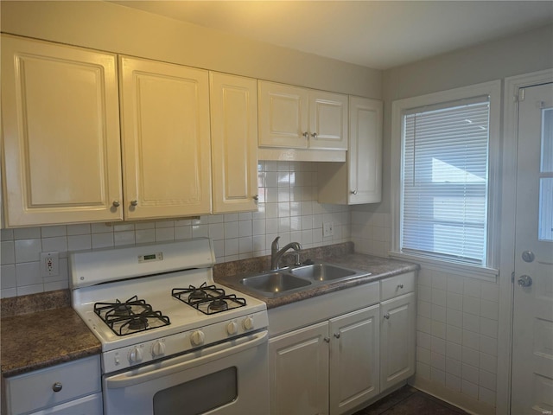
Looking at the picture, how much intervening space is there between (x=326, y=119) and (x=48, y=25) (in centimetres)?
160

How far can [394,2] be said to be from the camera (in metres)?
1.76

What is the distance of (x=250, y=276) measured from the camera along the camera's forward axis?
246cm

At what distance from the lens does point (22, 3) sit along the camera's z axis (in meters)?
1.53

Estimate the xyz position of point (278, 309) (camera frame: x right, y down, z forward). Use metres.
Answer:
(0.01, 0.53, 2.01)

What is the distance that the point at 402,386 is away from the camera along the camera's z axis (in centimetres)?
282

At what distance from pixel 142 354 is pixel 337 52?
204cm

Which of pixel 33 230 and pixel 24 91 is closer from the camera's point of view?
pixel 24 91

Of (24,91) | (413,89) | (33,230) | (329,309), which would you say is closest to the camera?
(24,91)

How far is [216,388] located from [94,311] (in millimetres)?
671

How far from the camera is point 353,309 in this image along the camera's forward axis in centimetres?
237

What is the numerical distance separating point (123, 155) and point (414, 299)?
2.16 metres

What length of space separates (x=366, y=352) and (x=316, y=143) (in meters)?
1.38

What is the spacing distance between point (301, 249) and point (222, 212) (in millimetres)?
949

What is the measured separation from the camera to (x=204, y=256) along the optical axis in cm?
228

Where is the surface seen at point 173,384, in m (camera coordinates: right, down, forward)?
(-0.43, 0.74, 1.62)

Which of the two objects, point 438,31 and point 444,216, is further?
point 444,216

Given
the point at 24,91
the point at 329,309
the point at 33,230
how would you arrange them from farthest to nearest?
the point at 329,309, the point at 33,230, the point at 24,91

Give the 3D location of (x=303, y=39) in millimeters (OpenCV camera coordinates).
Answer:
(155, -959, 2197)

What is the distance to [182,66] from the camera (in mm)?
1938

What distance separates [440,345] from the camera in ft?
8.77

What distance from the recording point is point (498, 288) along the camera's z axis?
2346 millimetres

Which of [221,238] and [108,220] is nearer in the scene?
[108,220]
